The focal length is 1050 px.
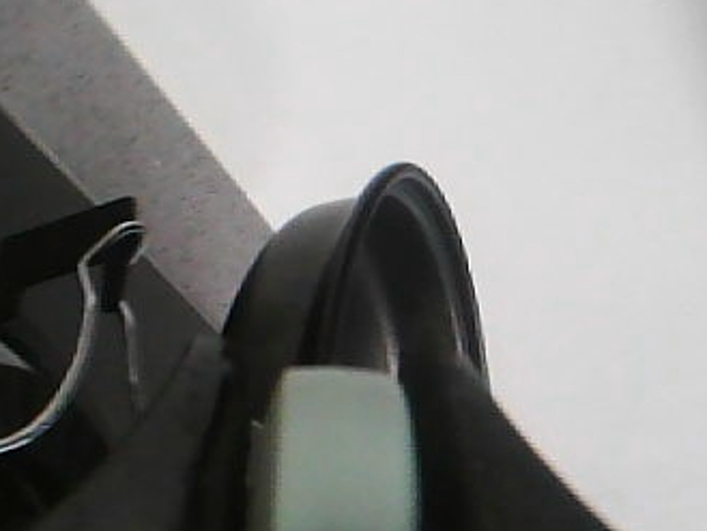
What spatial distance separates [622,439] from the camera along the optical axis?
0.73m

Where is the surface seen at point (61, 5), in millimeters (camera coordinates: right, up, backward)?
(-122, 109, -433)

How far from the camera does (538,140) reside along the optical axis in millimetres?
516

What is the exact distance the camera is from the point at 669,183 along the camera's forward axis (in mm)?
539

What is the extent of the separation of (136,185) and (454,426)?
0.37 metres

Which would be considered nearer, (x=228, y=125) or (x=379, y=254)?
(x=379, y=254)

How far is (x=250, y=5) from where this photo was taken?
45.7cm

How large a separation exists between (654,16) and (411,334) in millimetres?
265

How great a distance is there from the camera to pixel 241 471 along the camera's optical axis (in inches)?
4.07

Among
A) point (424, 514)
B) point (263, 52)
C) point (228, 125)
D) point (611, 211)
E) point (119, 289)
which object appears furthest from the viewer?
point (611, 211)

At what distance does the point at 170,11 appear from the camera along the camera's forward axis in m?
0.46

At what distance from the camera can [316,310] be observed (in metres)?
0.15

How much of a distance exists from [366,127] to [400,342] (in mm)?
275

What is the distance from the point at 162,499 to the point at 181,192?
413 millimetres

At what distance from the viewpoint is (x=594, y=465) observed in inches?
29.79

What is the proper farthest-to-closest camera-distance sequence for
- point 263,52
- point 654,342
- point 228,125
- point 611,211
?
point 654,342, point 611,211, point 228,125, point 263,52

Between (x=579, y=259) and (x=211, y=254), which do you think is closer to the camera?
(x=211, y=254)

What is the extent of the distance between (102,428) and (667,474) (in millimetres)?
538

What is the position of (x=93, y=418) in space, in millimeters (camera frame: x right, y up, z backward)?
(-78, -46, -322)

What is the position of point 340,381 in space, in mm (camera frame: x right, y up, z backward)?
(-1, -11, -104)

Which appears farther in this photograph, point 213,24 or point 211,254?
point 211,254

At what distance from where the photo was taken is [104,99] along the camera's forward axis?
1.454ft

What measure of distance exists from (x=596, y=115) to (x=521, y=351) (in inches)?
7.75
